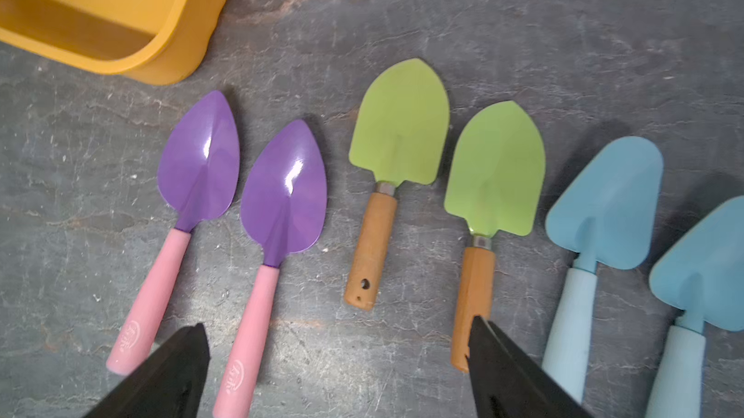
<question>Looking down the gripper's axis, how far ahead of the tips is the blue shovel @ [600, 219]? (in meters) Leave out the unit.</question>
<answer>0.134</answer>
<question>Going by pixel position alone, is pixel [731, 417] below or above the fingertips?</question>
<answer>below</answer>
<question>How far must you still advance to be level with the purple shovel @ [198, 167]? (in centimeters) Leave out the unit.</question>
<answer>17.8</answer>
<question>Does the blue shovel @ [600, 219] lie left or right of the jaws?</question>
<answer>right</answer>
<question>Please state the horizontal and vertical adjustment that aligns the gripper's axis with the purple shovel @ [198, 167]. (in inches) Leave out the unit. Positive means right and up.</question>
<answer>(-4.6, -1.0)</answer>
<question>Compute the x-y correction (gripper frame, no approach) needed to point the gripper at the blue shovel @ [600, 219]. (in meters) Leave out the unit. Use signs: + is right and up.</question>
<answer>(0.201, -0.044)</answer>
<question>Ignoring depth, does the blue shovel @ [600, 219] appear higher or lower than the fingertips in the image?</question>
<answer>higher</answer>
